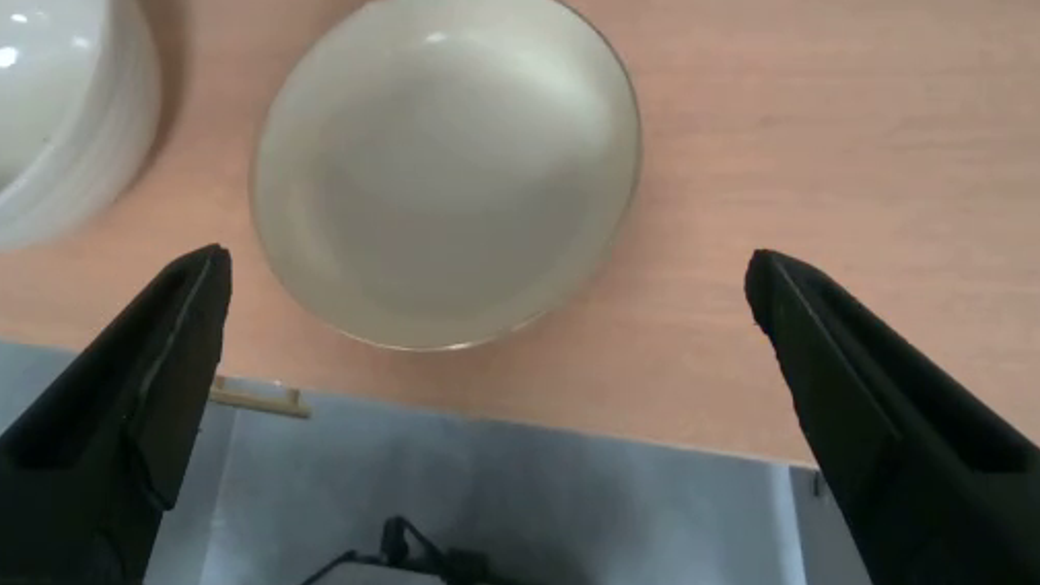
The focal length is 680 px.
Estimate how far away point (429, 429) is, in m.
1.028
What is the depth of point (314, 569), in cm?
103.1
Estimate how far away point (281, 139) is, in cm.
27.6
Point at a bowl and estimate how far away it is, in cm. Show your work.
Position in the image: (443, 174)
Edges: (254, 165), (639, 165)
Apparent size = 639 - 254 = 385 px
True size: about 14.8 cm
Depth = focal length * true size / apparent size = 680 * 14.8 / 385 = 26.1 cm
